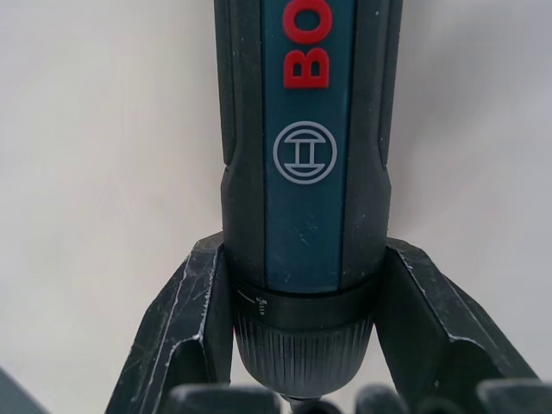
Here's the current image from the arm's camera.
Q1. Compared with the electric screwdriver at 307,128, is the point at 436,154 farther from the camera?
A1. Yes

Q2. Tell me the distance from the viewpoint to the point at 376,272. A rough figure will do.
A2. Approx. 8 centimeters

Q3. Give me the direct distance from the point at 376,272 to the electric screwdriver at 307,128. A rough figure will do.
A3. Approx. 4 centimeters

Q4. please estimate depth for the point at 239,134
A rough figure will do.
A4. Approx. 7 centimeters

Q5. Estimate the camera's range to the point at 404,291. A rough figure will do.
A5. Approx. 7 centimeters

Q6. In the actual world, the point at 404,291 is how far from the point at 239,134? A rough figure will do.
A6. Approx. 5 centimeters

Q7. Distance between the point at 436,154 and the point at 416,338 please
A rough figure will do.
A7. Approx. 5 centimeters

